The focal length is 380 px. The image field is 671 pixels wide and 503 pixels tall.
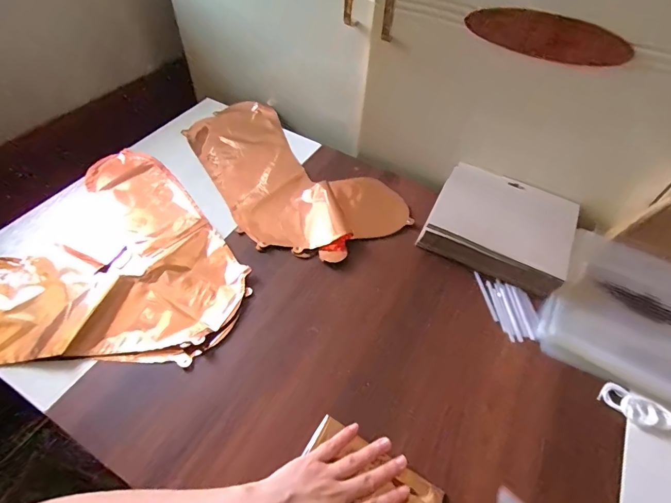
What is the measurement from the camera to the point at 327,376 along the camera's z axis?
44.7 centimetres

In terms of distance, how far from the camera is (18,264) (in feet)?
1.671

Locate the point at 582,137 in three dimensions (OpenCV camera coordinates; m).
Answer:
(0.411, -0.190, 0.633)

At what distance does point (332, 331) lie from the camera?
18.90 inches

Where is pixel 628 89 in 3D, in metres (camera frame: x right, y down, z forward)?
(0.447, -0.246, 0.578)

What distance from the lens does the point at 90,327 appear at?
452 millimetres

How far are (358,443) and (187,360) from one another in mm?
216

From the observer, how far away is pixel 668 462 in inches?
16.03

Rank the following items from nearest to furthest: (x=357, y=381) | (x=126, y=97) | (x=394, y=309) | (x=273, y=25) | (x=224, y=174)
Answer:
1. (x=357, y=381)
2. (x=394, y=309)
3. (x=224, y=174)
4. (x=126, y=97)
5. (x=273, y=25)

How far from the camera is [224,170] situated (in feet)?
2.229

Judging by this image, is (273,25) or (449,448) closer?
(449,448)

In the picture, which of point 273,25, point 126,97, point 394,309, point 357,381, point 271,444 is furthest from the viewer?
point 273,25

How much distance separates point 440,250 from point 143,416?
16.87 inches

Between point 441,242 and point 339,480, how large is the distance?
33.3 centimetres

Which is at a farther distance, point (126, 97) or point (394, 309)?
point (126, 97)

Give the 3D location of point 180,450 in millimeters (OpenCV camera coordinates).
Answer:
(-161, 207, 395)

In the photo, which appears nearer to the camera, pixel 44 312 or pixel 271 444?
pixel 271 444

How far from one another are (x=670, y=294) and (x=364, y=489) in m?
0.477

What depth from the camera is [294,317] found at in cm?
48.5

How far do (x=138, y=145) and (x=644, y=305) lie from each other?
86.0 cm

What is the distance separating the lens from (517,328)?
19.54 inches

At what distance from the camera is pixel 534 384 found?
1.475ft

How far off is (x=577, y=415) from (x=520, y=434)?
7.7 centimetres
